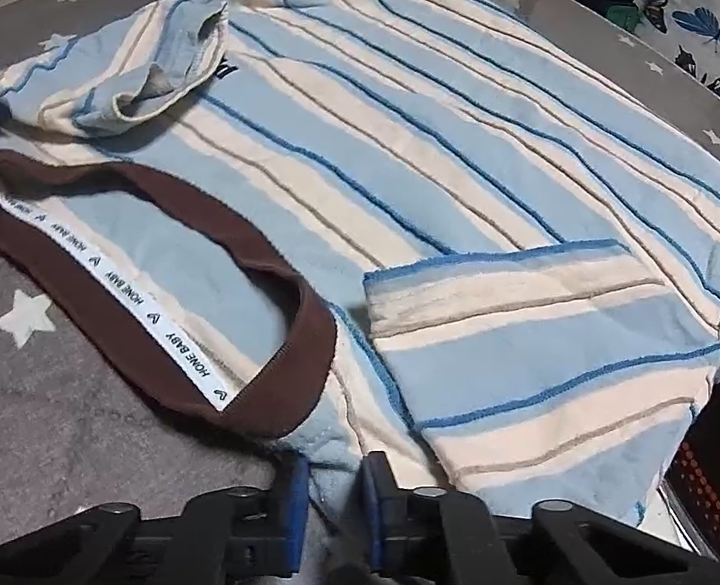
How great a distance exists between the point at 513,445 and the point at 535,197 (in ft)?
0.443

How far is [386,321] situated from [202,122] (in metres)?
0.142

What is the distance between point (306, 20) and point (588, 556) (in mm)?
363

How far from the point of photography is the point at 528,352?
21.5 centimetres

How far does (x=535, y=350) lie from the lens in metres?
0.216

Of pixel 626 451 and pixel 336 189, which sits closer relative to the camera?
pixel 626 451

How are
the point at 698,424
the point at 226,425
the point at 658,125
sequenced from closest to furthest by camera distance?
the point at 226,425, the point at 698,424, the point at 658,125

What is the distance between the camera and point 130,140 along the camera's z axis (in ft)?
0.834

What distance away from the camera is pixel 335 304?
214 millimetres

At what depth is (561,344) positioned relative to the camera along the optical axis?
0.720 feet

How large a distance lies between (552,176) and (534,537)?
0.773 feet

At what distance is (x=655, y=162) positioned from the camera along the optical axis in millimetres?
320

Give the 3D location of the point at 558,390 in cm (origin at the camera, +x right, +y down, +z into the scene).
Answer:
(7.5, 3.6, 20.7)

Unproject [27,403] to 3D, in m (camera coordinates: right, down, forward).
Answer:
(-0.112, 0.036, 0.171)

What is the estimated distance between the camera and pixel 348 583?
15.5 centimetres

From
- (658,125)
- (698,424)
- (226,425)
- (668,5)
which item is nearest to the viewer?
(226,425)

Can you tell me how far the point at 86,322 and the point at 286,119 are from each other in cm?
14.4

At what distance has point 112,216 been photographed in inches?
8.75

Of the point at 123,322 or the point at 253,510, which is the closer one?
the point at 253,510

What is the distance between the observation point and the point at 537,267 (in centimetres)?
23.7

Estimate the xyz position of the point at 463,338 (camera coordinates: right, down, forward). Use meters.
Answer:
(0.038, 0.017, 0.214)

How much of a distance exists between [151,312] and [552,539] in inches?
6.29

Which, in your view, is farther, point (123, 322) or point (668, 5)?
point (668, 5)
